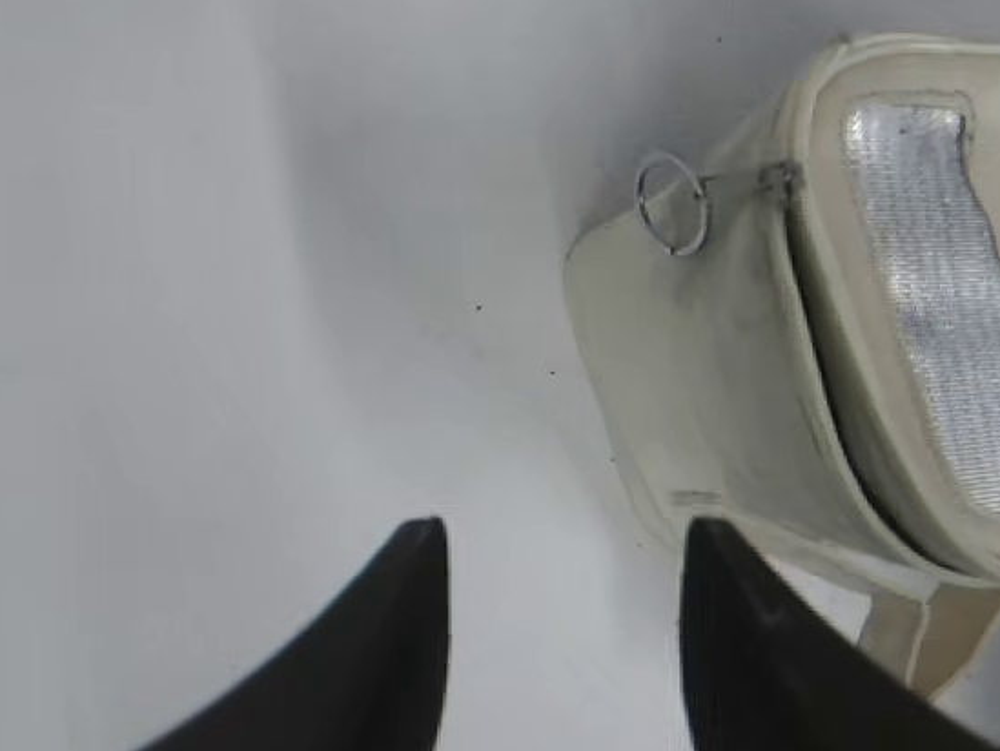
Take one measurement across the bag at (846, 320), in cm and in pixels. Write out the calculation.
Physical span ≈ 15.9 cm
Edges: (846, 42), (846, 586)
Span in the image = 586 − 42 = 544 px
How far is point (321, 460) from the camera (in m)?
0.30
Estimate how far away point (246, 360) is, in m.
0.30
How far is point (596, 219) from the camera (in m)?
0.36
